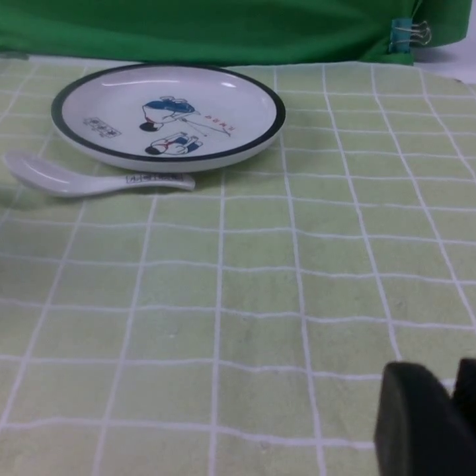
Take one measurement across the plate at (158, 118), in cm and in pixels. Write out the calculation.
Real size ≈ 19.0 cm
Edge pixels: (52, 118), (285, 118)
Apparent size = 285 − 52 = 233 px
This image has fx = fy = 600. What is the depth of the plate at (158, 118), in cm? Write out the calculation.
Distance = focal length × real size ÷ apparent size = 600 × 19.0 ÷ 233 = 48.9 cm
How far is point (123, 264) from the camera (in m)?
0.37
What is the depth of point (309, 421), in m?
0.28
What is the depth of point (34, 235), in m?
0.39
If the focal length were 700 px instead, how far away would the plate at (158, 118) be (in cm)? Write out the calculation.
Distance = focal length × real size ÷ apparent size = 700 × 19.0 ÷ 233 = 57.1 cm
